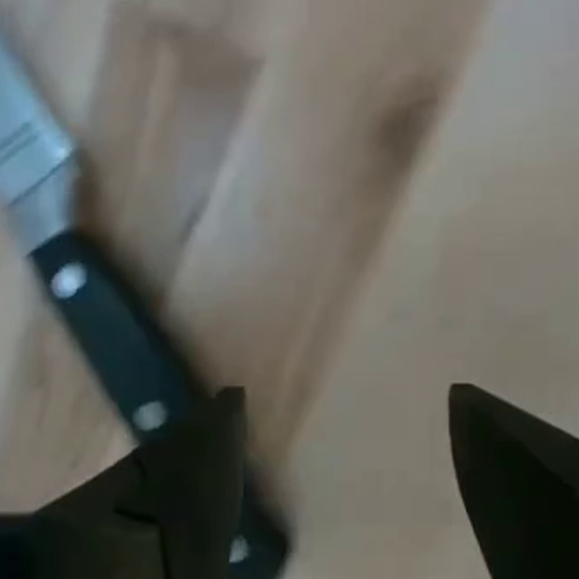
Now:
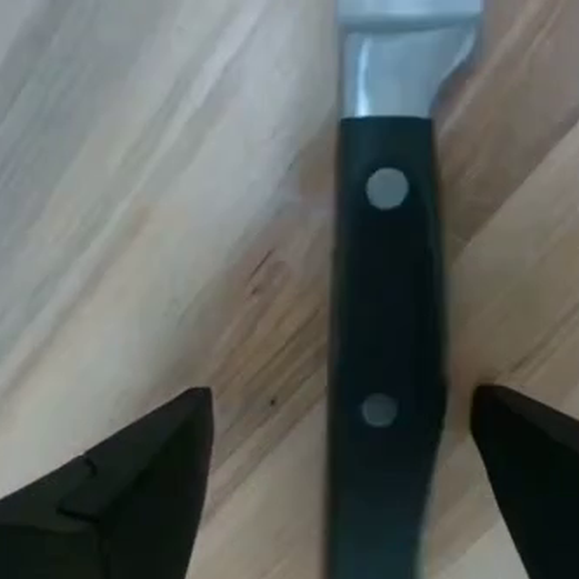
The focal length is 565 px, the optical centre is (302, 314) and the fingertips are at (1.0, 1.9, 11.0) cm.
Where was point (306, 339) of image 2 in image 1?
[85, 410]
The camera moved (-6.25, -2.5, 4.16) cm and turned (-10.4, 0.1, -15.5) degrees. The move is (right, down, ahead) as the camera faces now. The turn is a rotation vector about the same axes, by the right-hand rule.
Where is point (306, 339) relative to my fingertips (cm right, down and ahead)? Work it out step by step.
In image 1: (85, 410)
Lens distortion: small
Corrected for the turn = (85, 410) rotated by (10.4, -0.1, 15.5) degrees = (81, 247)
Shift in x = 81 − 306 = -225 px
Pixels from centre = 81 − 302 = -221 px
Depth = (focal length × move right − pixels from centre × move ahead) ÷ shift = (565 × (-6.25) − (-221) × 4.16) ÷ (-225) = (-3531.25 − (-919.36)) ÷ (-225) = -2611.89 ÷ (-225) = 11.6 cm
Right of the camera = (x − centre x) × depth ÷ focal length = (306 − 302) × 11.6 ÷ 565 = 0.1 cm
Down from the camera = (y − centre y) × depth ÷ focal length = (339 − 314) × 11.6 ÷ 565 = 0.5 cm
Offset = (right, down, depth) − fingertips = (0.1, 0.5, 11.6) − (1.0, 1.9, 11.0) = (-0.9, -1.4, 0.6) cm
Between the fingers? maybe
